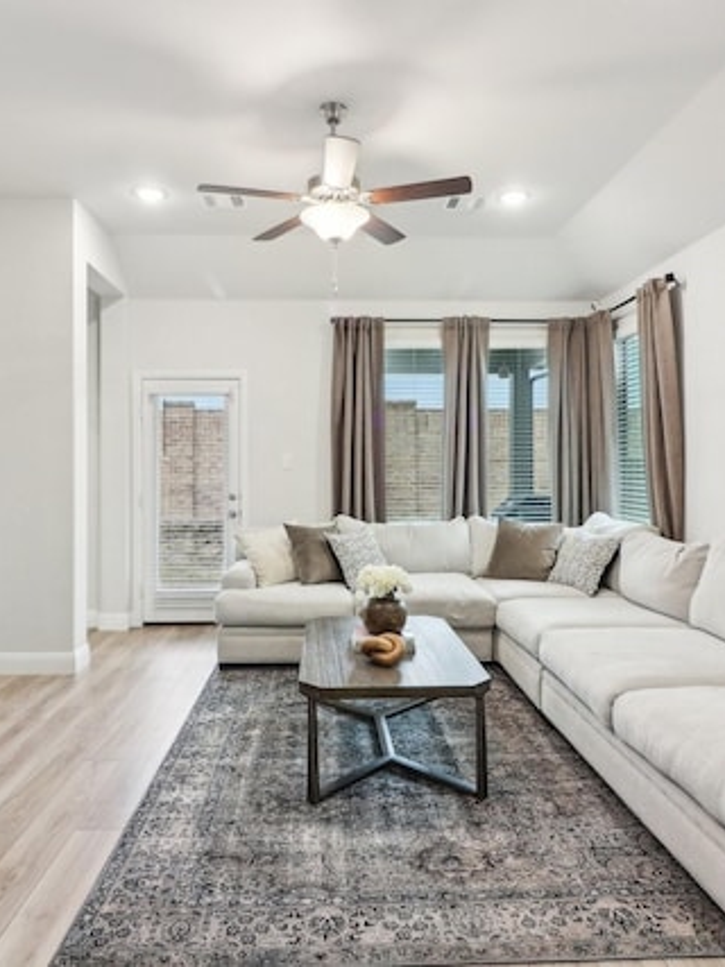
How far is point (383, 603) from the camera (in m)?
3.086
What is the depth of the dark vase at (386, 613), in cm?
308.6
